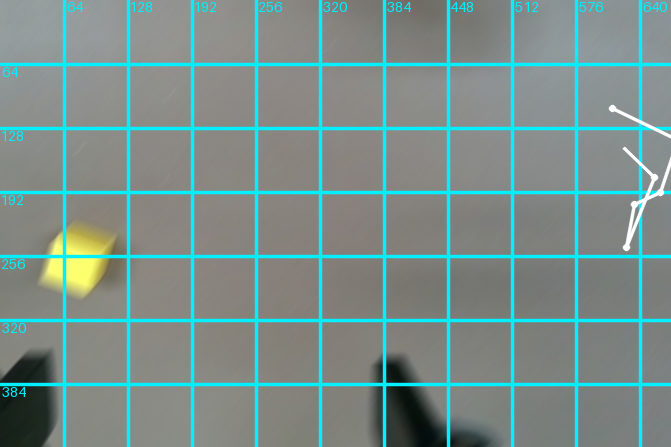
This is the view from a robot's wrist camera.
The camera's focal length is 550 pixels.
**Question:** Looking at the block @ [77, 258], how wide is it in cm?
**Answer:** 5.7

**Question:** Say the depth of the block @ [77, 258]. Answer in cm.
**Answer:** 55.4

